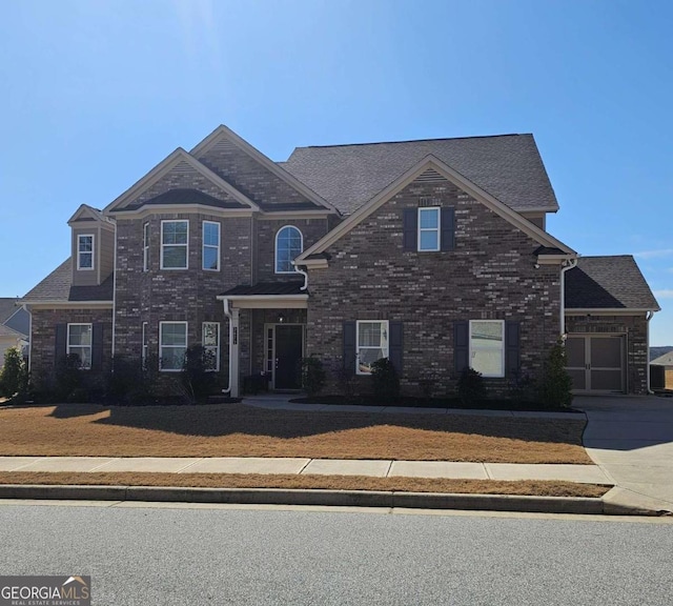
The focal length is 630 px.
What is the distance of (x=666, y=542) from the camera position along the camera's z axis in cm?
630

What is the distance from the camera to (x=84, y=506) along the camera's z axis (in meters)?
8.23

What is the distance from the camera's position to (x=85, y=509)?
804 cm

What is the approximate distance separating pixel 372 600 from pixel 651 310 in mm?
17735

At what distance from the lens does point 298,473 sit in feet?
30.1

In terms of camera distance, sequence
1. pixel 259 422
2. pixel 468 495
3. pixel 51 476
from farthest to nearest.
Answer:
pixel 259 422
pixel 51 476
pixel 468 495

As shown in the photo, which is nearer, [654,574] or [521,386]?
[654,574]

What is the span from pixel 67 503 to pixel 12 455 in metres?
3.51

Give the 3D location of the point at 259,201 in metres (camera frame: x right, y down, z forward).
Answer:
(-2.60, -3.42, 21.27)

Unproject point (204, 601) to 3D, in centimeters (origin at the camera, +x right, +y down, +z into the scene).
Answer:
(-101, 229, 484)

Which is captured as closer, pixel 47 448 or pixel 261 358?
pixel 47 448

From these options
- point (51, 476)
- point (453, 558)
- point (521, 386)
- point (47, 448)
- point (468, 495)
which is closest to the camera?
point (453, 558)

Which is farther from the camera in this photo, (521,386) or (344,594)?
(521,386)

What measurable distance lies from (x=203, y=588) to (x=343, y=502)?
10.5 ft

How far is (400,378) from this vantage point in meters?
17.6

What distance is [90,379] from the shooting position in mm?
21641

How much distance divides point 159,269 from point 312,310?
525 centimetres

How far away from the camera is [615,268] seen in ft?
73.8

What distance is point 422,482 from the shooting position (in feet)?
27.8

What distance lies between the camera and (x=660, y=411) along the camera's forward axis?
15.5 metres

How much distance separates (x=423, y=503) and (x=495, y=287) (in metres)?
10.3

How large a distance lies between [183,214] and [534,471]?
1411 centimetres

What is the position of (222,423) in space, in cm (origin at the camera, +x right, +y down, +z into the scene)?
(-252, 266, 1391)
